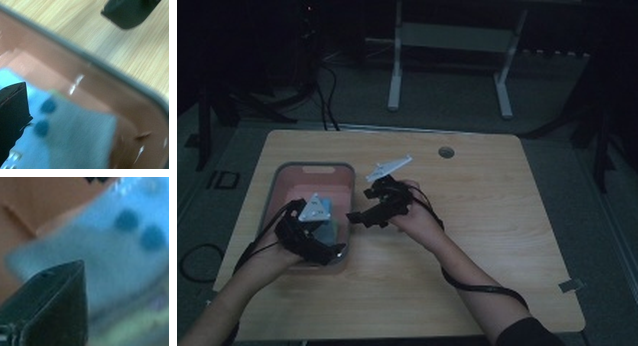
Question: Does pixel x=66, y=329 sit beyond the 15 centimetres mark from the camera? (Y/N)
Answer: N

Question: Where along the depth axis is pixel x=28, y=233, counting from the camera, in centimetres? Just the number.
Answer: 31.3

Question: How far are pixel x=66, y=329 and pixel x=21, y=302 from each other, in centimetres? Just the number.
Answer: 1.2

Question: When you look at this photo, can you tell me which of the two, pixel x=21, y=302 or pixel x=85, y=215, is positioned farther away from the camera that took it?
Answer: pixel x=85, y=215

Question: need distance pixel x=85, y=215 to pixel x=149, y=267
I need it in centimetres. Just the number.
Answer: 4.8

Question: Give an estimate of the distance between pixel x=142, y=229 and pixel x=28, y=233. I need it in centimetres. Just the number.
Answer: 14.5

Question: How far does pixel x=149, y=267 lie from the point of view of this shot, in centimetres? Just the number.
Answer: 17.8

